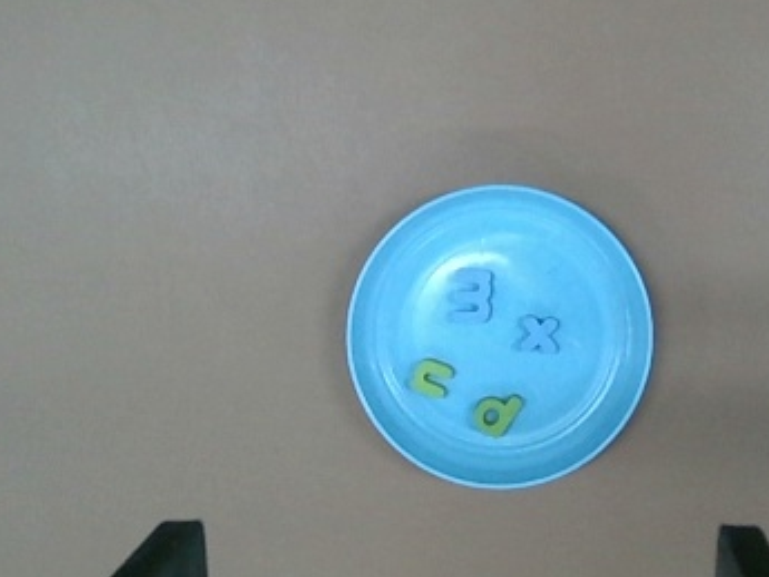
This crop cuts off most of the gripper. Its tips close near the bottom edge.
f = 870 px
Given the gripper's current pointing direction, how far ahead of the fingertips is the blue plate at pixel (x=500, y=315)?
42.0 cm.
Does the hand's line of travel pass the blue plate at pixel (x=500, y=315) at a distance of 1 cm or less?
No.
